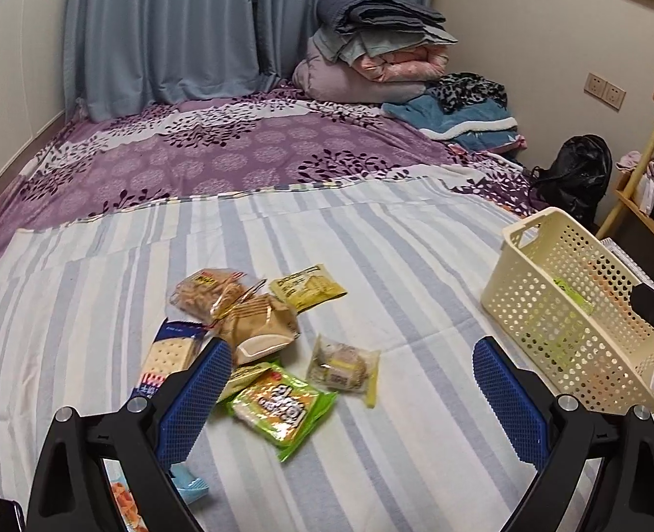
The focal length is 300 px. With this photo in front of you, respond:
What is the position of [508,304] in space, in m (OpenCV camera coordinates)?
(0.209, 0.047, 0.303)

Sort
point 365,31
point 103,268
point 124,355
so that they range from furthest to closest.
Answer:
1. point 365,31
2. point 103,268
3. point 124,355

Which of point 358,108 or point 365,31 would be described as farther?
point 358,108

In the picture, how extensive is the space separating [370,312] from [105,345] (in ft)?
1.023

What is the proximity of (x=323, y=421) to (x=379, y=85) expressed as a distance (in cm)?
131.2

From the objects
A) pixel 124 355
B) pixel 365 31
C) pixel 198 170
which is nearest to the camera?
pixel 124 355

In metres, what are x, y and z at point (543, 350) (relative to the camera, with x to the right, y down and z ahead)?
(0.241, 0.098, 0.267)

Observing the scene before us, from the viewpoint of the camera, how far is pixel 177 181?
0.655 metres

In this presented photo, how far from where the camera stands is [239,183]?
0.669 metres

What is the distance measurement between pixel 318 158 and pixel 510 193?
61.7 centimetres

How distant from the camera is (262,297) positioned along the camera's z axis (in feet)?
0.908

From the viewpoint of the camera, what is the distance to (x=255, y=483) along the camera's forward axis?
0.196m

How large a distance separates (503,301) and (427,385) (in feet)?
0.449

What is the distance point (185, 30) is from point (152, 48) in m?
0.167

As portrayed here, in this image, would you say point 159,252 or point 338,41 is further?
point 338,41

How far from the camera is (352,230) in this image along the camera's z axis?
463mm

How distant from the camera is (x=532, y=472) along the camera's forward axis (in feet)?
0.618

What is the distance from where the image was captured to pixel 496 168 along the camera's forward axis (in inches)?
37.90

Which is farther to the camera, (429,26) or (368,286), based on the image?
(429,26)

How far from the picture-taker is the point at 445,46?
3.408ft

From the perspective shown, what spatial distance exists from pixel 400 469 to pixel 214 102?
4.485ft

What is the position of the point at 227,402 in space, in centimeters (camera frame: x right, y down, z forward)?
(-8.4, 11.3, 22.4)

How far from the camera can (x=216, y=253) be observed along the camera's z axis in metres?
0.398
